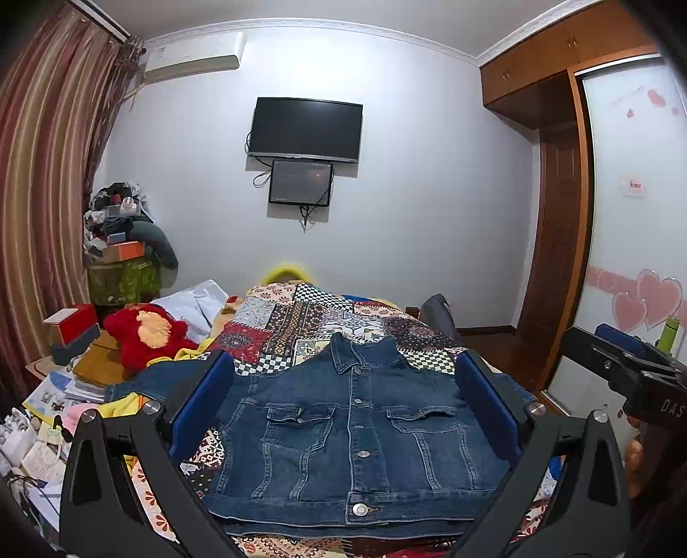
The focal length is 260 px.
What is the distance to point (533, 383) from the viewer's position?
139.4cm

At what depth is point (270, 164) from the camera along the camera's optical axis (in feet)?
5.383

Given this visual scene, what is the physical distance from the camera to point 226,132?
1533 millimetres

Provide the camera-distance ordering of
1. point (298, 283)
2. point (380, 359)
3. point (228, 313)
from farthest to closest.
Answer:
point (298, 283) > point (228, 313) > point (380, 359)

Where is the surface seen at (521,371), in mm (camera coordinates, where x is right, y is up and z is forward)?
(1318, -714, 1560)

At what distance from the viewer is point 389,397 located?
52.0 centimetres

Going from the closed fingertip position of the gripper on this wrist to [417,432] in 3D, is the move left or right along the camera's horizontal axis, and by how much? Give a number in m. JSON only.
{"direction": "right", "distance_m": 0.113}

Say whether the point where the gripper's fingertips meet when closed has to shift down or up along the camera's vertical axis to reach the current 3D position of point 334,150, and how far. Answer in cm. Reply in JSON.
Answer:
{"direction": "up", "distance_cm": 87.5}

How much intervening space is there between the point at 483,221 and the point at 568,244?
0.790m

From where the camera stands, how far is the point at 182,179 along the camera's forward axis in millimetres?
1564

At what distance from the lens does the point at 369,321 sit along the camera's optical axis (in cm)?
87.6

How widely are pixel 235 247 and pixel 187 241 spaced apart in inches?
15.21

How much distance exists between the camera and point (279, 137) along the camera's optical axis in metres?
1.547

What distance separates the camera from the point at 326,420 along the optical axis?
1.423 feet

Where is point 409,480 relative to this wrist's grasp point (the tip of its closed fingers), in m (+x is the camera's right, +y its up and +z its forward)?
(0.078, -0.211, 0.112)

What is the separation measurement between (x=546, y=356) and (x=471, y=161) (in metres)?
1.745

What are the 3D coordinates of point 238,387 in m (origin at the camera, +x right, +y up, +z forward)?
(-0.242, -0.253, 0.528)

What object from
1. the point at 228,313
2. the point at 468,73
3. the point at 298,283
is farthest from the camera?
the point at 468,73

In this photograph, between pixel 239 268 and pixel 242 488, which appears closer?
pixel 242 488

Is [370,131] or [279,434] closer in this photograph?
[279,434]

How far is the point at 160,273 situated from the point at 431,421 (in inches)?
79.85

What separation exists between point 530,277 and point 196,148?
3002 millimetres

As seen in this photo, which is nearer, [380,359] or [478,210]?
[380,359]

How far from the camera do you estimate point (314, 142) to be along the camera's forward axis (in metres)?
1.586

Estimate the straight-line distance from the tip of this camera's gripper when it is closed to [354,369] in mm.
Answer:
503

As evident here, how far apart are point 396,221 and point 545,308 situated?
60.14 inches

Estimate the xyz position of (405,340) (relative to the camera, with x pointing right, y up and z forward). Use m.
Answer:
(0.190, -0.202, 0.802)
